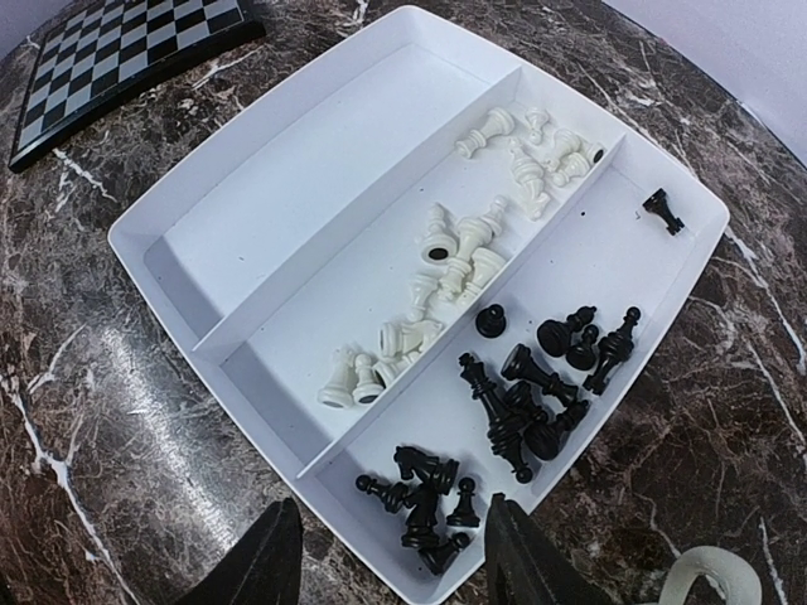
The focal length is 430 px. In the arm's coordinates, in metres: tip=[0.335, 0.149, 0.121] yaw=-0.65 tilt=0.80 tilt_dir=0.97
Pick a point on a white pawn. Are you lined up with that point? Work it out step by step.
White pawn: at (499, 122)
Spot straight below the gripper: (404, 491)
Gap right in the picture ≈ 0.062 m
Gap up in the picture ≈ 0.211 m
Picture right, in the arm's axes = (cos(yaw), sin(yaw)) = (cos(-0.65), sin(-0.65)) = (0.796, -0.605)
Picture up, in the arm's axes = (-sin(yaw), cos(yaw)) = (0.605, 0.796)
Move = gap right · picture right + gap up · picture up = 0.062 · (0.796, -0.605) + 0.211 · (0.605, 0.796) = (0.177, 0.130) m
Goal = tip + move = (0.335, 0.149) + (0.177, 0.130) = (0.512, 0.279) m
Length of the move = √(0.177² + 0.130²) = 0.220 m
Lined up (within 0.02 m)? 0.220 ≥ 0.02, so no
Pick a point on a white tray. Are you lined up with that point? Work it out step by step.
White tray: at (270, 251)
Spot straight below the gripper: (404, 491)
Gap right in the picture ≈ -0.077 m
Gap up in the picture ≈ 0.130 m
Picture right, in the arm's axes = (cos(yaw), sin(yaw)) = (cos(-0.65), sin(-0.65)) = (0.796, -0.605)
Picture up, in the arm's axes = (-sin(yaw), cos(yaw)) = (0.605, 0.796)
Move = gap right · picture right + gap up · picture up = -0.077 · (0.796, -0.605) + 0.130 · (0.605, 0.796) = (0.017, 0.150) m
Goal = tip + move = (0.335, 0.149) + (0.017, 0.150) = (0.352, 0.299) m
Length of the move = √(0.017² + 0.150²) = 0.151 m
Lined up (within 0.02 m)? 0.151 ≥ 0.02, so no
